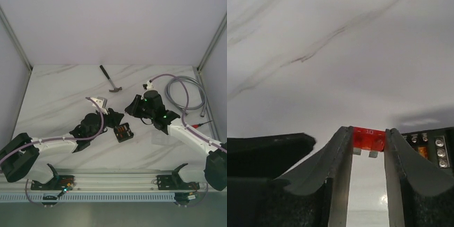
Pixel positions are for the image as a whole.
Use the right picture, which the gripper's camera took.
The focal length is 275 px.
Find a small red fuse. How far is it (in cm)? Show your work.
Pixel: (368, 132)
Opposite edges: (367, 149), (370, 129)
Size in the image = √((370 − 367)² + (149 − 129)²) = 20 px
Real size ≈ 1.1 cm
Depth = focal length × real size / size in the image = 275 × 1.1 / 20 = 15.1 cm
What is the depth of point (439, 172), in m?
0.086
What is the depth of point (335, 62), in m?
0.371
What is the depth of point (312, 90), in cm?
39.6
